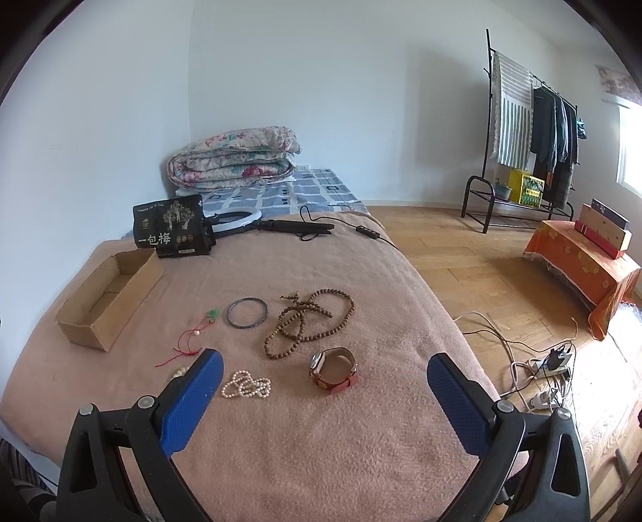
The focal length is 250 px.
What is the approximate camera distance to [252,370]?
30.5cm

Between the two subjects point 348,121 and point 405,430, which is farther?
point 348,121

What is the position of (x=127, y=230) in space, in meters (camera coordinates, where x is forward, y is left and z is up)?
(0.825, 0.859, 0.216)

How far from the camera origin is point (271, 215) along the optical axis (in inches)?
32.16

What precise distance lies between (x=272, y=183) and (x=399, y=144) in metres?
1.081

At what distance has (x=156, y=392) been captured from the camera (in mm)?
256

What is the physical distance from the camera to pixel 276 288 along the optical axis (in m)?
0.452

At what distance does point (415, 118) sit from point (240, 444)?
2.104 metres

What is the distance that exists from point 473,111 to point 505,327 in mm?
1865

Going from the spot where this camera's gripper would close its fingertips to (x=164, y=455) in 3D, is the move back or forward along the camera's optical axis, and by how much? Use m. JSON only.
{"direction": "back", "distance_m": 0.085}

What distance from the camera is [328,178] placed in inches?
54.33

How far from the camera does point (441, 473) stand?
0.179 m

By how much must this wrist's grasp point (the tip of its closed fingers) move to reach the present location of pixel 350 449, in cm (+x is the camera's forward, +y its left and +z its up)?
(8.8, -2.8, -14.4)

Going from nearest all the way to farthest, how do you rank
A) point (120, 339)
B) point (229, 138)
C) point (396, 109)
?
point (120, 339)
point (229, 138)
point (396, 109)

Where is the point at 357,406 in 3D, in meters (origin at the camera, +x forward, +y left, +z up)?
(0.263, -0.042, -0.150)

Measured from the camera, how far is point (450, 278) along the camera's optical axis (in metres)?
1.068

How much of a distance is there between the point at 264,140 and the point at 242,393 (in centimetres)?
121.4

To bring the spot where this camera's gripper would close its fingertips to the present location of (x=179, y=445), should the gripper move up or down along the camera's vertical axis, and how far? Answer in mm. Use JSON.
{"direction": "down", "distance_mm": 21}

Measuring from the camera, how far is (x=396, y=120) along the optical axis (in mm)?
1534

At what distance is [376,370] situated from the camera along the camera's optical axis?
0.303 meters

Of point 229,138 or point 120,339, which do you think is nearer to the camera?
point 120,339

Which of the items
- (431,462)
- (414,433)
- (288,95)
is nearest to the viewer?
(431,462)

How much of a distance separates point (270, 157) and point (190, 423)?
1337 millimetres

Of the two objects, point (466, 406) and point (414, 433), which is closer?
point (466, 406)

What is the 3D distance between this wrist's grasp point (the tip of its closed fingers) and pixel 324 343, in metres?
0.223

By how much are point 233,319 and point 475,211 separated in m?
2.259

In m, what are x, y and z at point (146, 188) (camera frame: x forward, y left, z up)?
(0.952, 0.884, 0.457)
